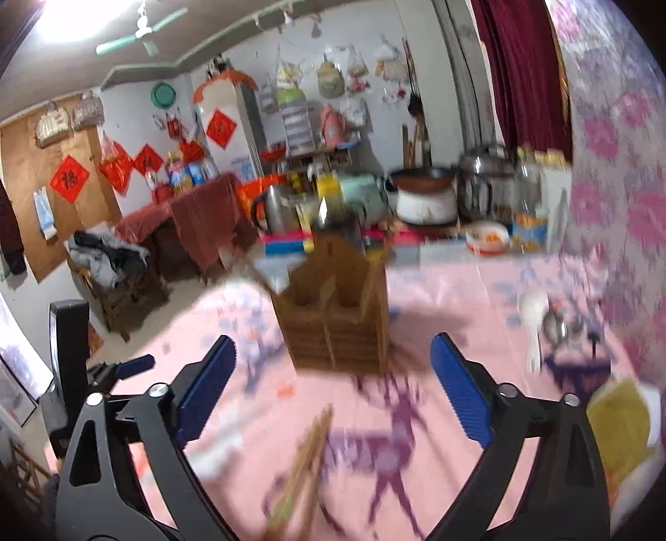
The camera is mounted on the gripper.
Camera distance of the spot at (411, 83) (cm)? 174.9
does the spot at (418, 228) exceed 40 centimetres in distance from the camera yes
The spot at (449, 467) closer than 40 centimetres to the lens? yes
